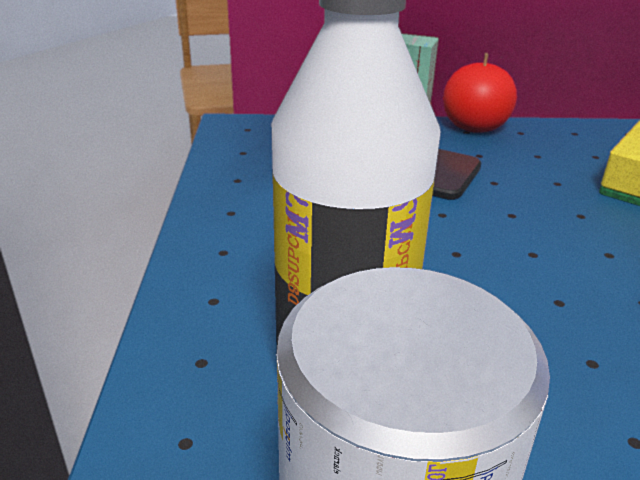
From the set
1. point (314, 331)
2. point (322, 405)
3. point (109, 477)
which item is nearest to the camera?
point (322, 405)

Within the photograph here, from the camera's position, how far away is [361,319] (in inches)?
7.00

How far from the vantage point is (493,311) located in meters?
0.182

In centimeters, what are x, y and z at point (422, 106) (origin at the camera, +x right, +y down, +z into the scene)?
(3.7, -4.8, 22.6)

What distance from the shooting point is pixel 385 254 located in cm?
23.9

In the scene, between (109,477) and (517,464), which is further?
(109,477)

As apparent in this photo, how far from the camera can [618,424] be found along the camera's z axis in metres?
0.289

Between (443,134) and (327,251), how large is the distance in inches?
14.33

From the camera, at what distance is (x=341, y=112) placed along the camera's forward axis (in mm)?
215

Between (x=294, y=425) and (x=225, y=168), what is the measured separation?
362 millimetres

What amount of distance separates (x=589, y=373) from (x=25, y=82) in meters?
3.664

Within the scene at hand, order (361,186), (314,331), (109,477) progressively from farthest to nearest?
(109,477)
(361,186)
(314,331)

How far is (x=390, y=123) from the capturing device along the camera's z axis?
0.216m

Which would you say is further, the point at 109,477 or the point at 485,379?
the point at 109,477

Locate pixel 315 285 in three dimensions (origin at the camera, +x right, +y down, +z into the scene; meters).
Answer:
(-0.002, 0.018, 0.248)

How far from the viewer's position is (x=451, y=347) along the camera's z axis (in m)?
0.169

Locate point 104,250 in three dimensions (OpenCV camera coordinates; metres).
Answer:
(-0.706, 0.034, 2.059)

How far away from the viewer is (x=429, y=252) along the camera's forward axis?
406 millimetres

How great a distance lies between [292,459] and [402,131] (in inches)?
4.49

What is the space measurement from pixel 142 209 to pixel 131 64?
176.2cm

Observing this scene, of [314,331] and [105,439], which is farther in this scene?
[105,439]

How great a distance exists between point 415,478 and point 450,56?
0.851 meters

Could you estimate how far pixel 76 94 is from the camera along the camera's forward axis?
3271 mm
